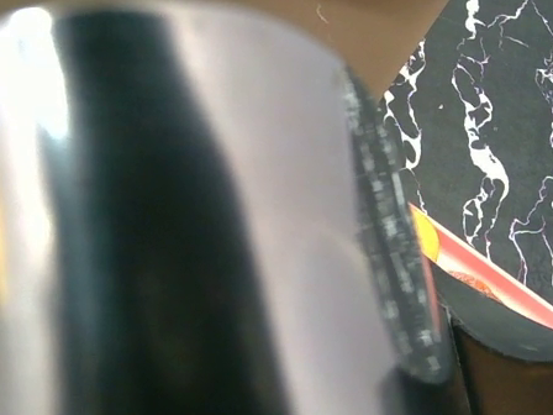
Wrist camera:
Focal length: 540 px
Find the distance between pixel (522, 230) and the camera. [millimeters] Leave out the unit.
295
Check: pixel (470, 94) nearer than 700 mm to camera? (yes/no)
yes
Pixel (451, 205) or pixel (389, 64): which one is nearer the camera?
pixel (389, 64)
